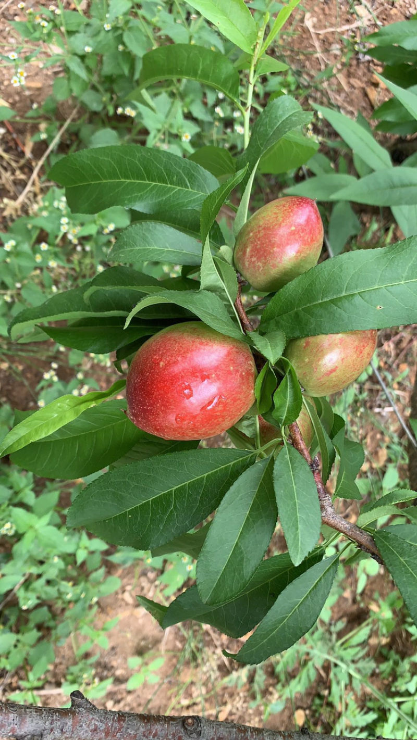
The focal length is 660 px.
how far apart the spot at pixel 57,443 and the fruit cluster at pixel 221,365
No need to be exact.
Answer:
About 5 inches
Let me know the depth of the spot at pixel 57,443. No need to be exact.
Answer:
About 14 inches
Is the fruit cluster at less than 6.2 inches from the camera? Answer yes or no.
Answer:
No
What is the direct line distance between the spot at pixel 156,477 and the spot at pixel 212,552? No need to be exact.
Answer:
About 2 inches
Please compute the straight-line distance between the leaf at pixel 157,497 and the spot at pixel 295,625. No need to be exact.
Answer:
About 4 inches
